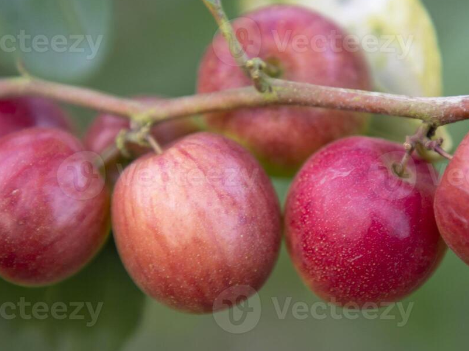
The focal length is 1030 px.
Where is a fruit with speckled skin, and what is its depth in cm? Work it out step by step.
Pixel: (196, 223)
Endpoints: (179, 139), (217, 309)
Apparent span = sqrt((217 - 179)**2 + (309 - 139)**2) = 174 px
True span ~ 2.6 cm
Depth = focal length * true span / apparent span = 1030 * 2.6 / 174 = 15.4 cm
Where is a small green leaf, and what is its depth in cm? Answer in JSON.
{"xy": [49, 339], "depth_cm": 18.6}
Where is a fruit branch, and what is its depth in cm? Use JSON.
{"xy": [207, 100], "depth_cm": 16.2}
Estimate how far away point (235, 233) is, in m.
0.152
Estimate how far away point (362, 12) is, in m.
0.196
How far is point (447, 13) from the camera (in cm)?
25.8
